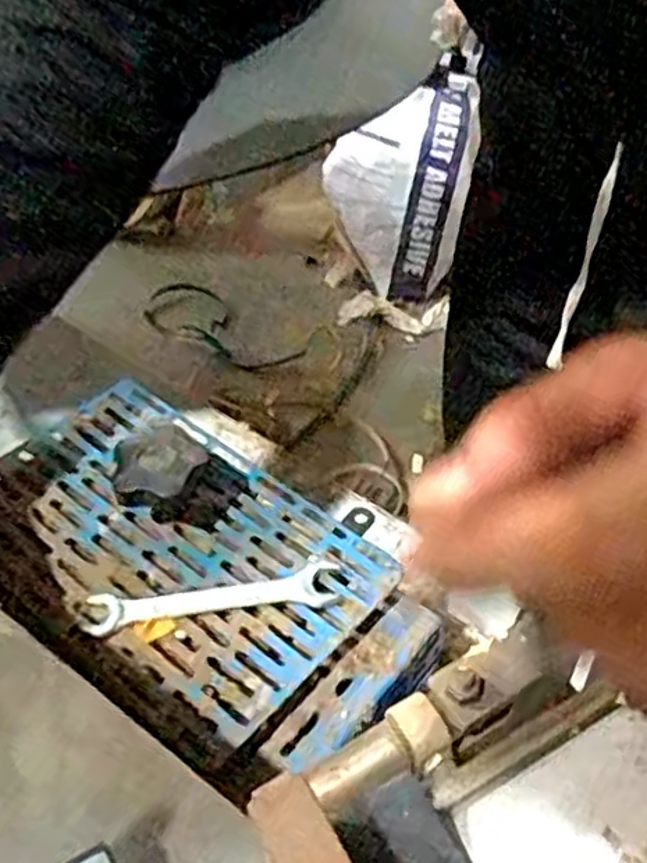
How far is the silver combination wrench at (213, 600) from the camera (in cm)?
40.2
